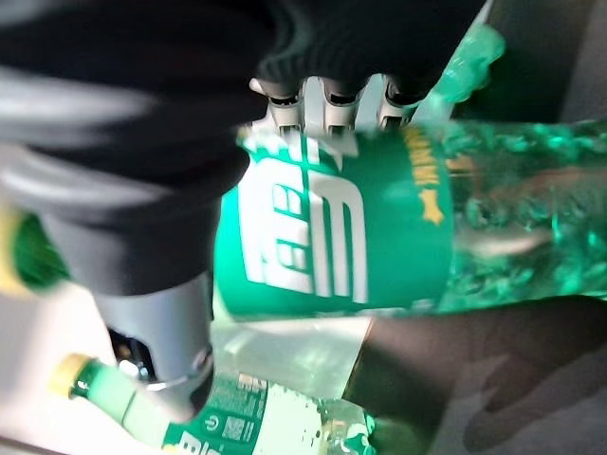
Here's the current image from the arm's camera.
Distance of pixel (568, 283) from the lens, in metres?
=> 0.121 metres.
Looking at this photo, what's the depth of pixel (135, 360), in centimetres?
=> 7.4 centimetres.
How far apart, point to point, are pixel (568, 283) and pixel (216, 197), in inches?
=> 5.6 inches.
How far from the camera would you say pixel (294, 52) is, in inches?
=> 2.7 inches.
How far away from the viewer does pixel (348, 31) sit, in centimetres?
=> 6.3 centimetres.
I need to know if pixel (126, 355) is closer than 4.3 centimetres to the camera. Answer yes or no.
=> No.
